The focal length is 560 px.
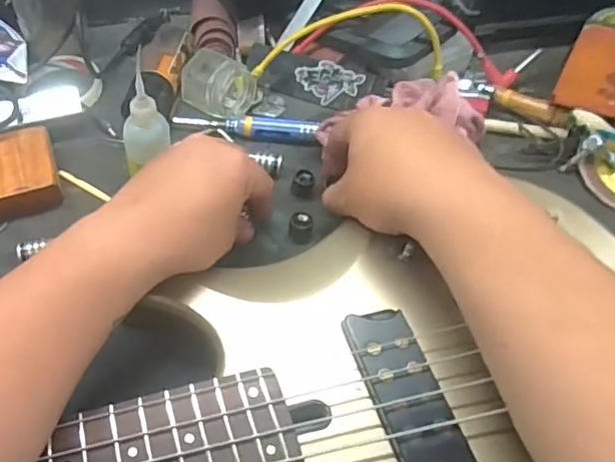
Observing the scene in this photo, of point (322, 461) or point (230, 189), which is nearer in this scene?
point (322, 461)

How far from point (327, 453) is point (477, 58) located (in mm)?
413

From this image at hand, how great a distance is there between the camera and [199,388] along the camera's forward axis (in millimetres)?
321

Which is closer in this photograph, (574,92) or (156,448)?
(156,448)

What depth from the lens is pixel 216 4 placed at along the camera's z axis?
59.9 cm

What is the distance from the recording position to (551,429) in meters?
0.295

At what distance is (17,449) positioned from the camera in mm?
248

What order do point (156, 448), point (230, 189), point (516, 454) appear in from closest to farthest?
point (156, 448) → point (516, 454) → point (230, 189)

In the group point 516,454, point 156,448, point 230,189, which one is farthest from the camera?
point 230,189

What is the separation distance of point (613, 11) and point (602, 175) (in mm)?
196

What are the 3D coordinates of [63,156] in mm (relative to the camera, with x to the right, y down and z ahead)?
(-224, -68, 489)

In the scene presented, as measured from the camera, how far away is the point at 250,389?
32.5 cm

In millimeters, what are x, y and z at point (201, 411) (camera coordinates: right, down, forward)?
(-61, 103, 311)

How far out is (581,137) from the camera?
542 millimetres

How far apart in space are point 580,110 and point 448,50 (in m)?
0.122

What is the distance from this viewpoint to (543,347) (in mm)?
300

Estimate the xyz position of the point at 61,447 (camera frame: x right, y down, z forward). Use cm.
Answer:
(-13.7, 12.1, 28.7)

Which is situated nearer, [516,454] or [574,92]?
[516,454]

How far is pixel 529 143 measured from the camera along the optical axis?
1.799 ft

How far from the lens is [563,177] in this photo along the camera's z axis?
1.765 ft

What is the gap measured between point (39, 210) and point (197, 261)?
7.04 inches

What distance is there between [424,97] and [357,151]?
136mm

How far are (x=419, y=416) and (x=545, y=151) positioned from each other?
0.309 meters
